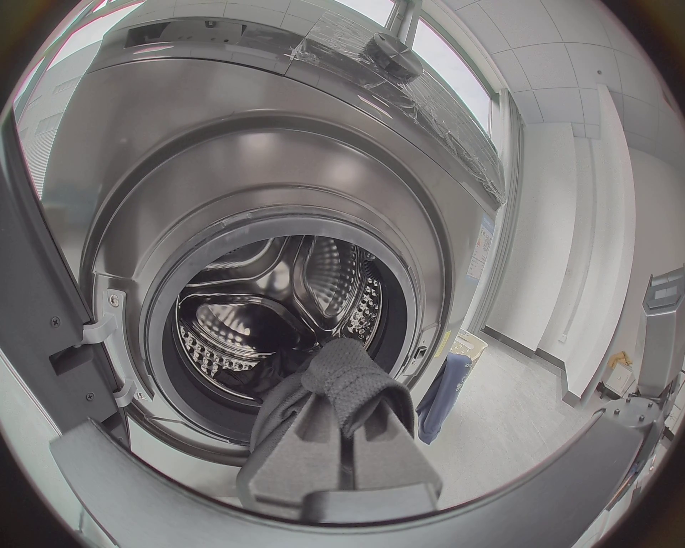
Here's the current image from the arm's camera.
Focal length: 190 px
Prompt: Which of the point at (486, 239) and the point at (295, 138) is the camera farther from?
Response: point at (486, 239)

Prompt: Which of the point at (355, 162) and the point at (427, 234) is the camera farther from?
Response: point at (427, 234)

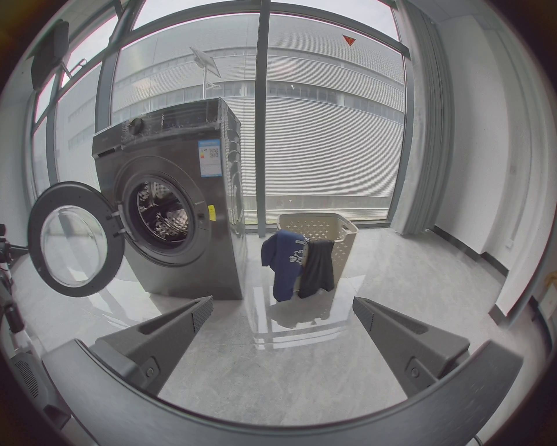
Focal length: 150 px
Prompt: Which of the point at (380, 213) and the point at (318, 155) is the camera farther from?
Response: point at (380, 213)

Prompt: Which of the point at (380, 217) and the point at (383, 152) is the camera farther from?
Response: point at (380, 217)

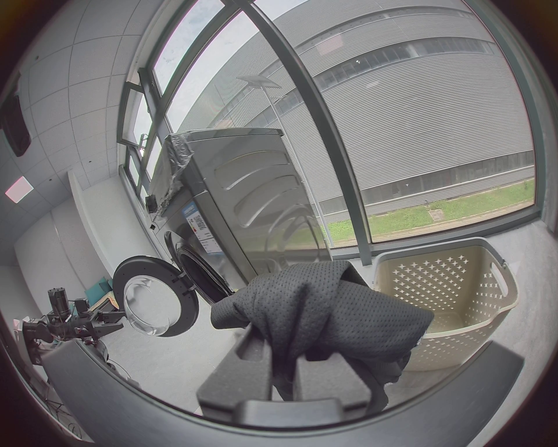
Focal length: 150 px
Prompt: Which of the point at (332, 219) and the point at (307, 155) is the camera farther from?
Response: point at (332, 219)

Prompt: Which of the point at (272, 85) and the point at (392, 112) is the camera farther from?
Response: point at (272, 85)

